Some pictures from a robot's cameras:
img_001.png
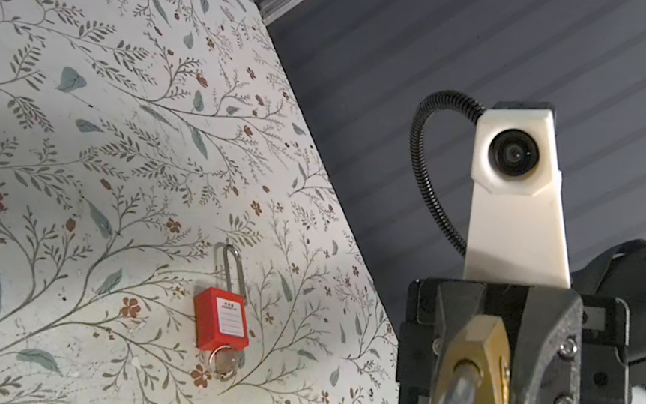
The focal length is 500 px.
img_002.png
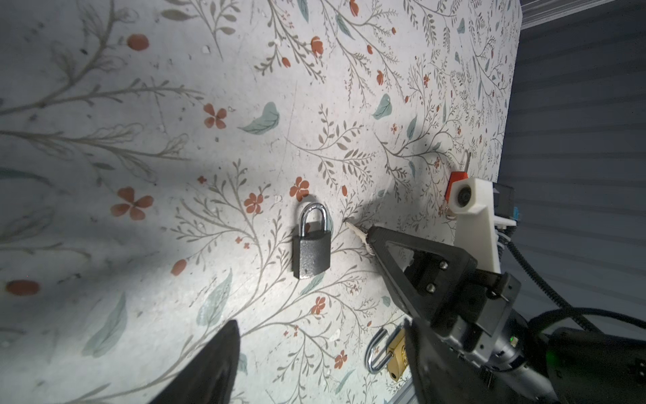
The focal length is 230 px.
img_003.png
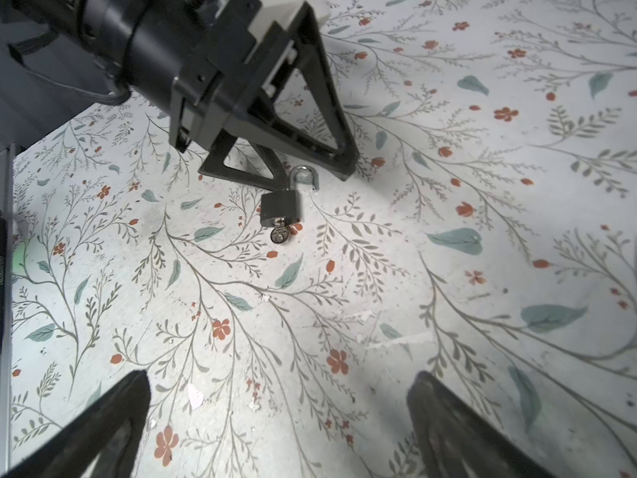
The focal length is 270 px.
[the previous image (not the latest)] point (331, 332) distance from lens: 21.0 cm
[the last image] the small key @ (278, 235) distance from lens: 22.3 cm
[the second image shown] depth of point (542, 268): 58.3 cm
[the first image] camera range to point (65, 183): 41.9 cm
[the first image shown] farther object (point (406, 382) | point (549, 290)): Point (406, 382)
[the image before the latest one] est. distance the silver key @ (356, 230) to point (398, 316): 16.3 cm
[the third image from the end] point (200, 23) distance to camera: 67.5 cm
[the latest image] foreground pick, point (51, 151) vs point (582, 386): Point (582, 386)
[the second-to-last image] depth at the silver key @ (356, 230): 21.2 cm
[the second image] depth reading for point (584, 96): 53.3 cm
